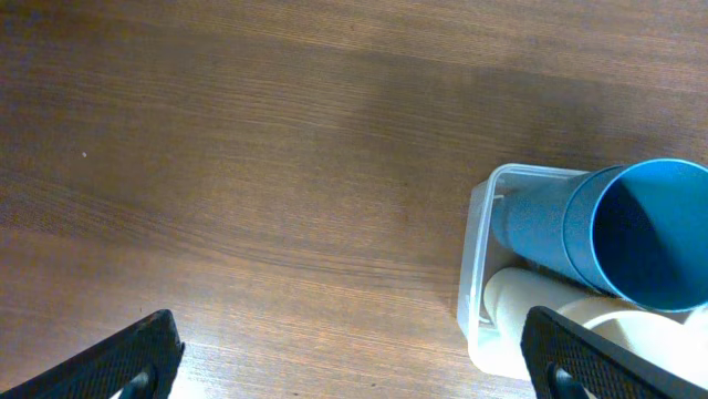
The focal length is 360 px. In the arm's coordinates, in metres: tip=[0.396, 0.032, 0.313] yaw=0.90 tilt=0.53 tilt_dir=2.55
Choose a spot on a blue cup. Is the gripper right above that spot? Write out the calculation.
Blue cup: at (611, 225)
Spot straight below the gripper: (365, 250)
Error right in the picture ≈ 0.205 m
Error up in the picture ≈ 0.031 m
Picture right, in the arm's axes = (cos(yaw), sin(yaw)) = (cos(0.90), sin(0.90)) = (0.622, 0.783)
Picture up, in the arm's axes = (-sin(yaw), cos(yaw)) = (-0.783, 0.622)
Move = error right · picture right + error up · picture up = 0.205 · (0.622, 0.783) + 0.031 · (-0.783, 0.622) = (0.103, 0.180) m
Target = tip + move = (0.396, 0.032) + (0.103, 0.180) = (0.499, 0.212) m
Distance to move = √(0.103² + 0.180²) = 0.207 m
Lined up (within 0.02 m)? 0.207 ≥ 0.02, so no
